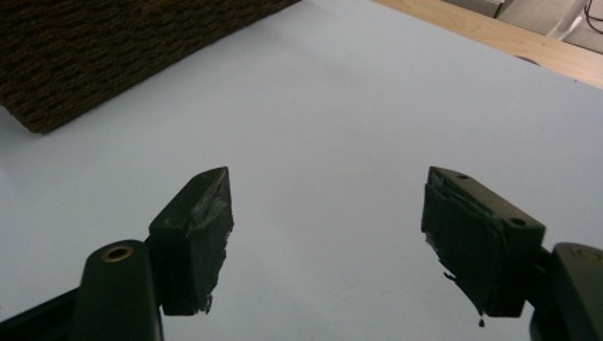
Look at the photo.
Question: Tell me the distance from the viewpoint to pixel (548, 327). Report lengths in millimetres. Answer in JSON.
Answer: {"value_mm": 64}

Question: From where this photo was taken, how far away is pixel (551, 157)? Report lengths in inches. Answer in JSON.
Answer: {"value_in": 10.4}

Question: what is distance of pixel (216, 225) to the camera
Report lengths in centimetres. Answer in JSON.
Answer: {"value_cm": 8.3}

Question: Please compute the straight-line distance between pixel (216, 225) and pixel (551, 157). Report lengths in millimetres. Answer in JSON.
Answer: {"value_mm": 301}

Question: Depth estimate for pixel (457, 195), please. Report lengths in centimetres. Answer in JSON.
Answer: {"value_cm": 8.3}

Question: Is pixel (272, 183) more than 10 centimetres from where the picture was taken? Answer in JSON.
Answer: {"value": true}

